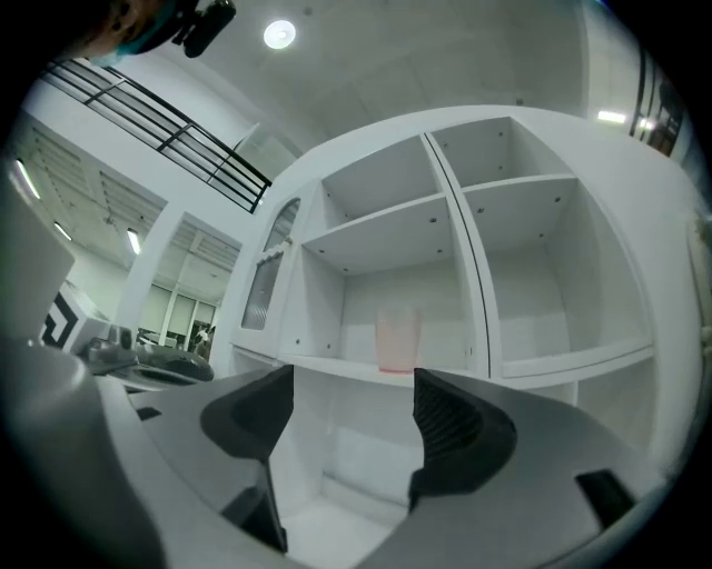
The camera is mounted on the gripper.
1. At what distance from the camera does the spot at <323, 277> appear, in millimeters? Return JSON.
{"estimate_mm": 535}
2. what is distance of the spot at <349, 389> to the camera
(in millimeters) Return JSON.
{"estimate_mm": 487}
3. which is deeper the spot at <312, 427> or the spot at <248, 255>
Return JSON.
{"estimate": "spot at <248, 255>"}
4. Compared with the spot at <478, 253>, is the spot at <365, 336> farther from the camera? Return JSON.
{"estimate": true}
5. Please verify whether the lens is less than 290 mm from the spot at <305, 255>. Return JSON.
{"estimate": false}
6. Between the spot at <365, 336> and the spot at <312, 427>, how far is it, in millimeters? Return JSON.
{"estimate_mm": 322}
